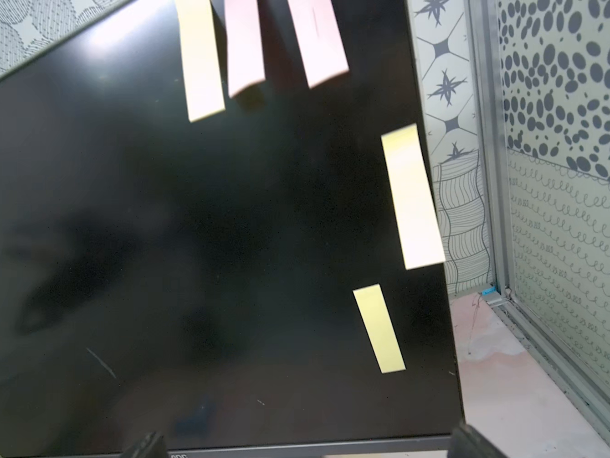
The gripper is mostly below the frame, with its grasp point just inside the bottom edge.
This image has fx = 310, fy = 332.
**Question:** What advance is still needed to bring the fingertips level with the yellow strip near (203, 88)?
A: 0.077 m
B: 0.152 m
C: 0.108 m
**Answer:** C: 0.108 m

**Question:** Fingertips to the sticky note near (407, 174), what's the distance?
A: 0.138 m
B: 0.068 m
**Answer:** A: 0.138 m

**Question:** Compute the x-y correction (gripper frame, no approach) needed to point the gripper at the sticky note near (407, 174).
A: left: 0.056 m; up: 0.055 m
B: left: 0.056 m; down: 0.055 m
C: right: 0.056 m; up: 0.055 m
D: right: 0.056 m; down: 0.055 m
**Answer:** C: right: 0.056 m; up: 0.055 m

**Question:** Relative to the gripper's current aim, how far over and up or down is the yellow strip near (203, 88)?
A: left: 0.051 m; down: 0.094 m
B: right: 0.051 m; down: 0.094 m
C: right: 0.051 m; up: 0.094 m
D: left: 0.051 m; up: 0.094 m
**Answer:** D: left: 0.051 m; up: 0.094 m

